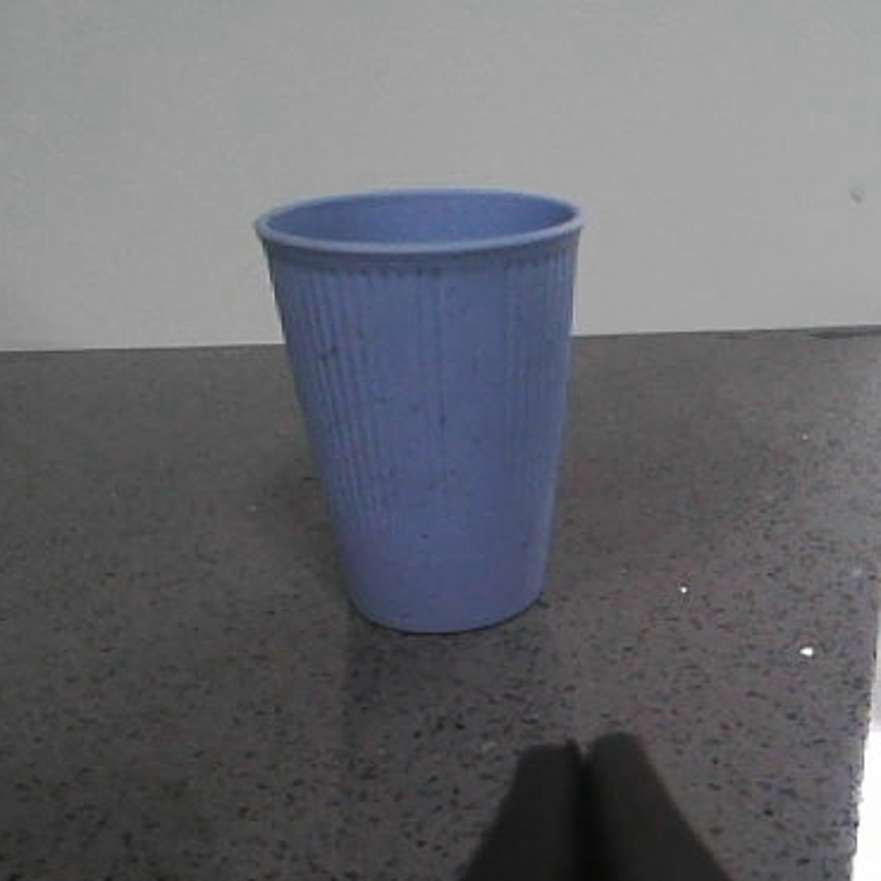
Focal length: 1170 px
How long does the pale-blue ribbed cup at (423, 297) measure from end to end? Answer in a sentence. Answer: I make the pale-blue ribbed cup at (423, 297) about 12.3 centimetres.
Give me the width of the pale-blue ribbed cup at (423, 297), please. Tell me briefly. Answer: Approximately 6.6 centimetres.
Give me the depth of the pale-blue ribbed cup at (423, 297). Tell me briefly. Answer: Roughly 26.4 centimetres from the viewpoint.
